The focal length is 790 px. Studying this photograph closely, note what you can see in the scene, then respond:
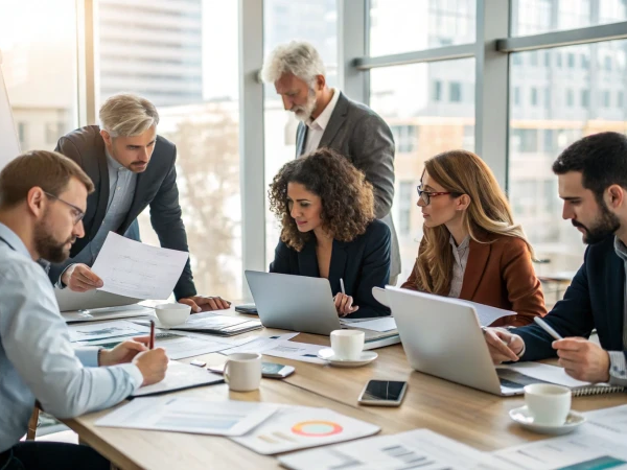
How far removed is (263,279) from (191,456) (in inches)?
42.5

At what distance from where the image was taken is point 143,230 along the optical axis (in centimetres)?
454

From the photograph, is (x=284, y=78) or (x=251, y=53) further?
(x=251, y=53)

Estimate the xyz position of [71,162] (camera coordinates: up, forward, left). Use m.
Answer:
(0.17, 1.85, 0.57)

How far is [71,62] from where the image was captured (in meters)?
4.18

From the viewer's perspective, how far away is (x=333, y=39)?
4.86 metres

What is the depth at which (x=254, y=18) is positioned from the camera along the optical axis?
4685 millimetres

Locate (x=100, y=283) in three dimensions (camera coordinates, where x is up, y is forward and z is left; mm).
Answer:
(-156, 2545, 683)

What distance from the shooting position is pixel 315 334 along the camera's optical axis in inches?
93.6

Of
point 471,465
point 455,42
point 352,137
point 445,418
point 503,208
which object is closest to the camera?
point 471,465

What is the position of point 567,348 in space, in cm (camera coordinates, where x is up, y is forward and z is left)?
(-24, 167, -55)

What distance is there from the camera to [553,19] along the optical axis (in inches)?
143

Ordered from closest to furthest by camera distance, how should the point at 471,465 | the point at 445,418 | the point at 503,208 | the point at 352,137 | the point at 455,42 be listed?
the point at 471,465 → the point at 445,418 → the point at 503,208 → the point at 352,137 → the point at 455,42

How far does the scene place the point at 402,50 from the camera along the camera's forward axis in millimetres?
4517

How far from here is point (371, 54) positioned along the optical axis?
4806mm

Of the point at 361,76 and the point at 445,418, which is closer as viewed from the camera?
the point at 445,418

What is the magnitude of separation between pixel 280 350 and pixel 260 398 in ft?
1.48

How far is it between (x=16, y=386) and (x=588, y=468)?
3.83 feet

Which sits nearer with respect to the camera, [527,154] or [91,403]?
[91,403]

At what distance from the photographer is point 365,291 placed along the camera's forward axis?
9.16 feet

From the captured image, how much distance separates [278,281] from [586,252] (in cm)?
89

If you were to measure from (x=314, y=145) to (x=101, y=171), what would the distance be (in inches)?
39.8

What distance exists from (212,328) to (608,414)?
125 cm
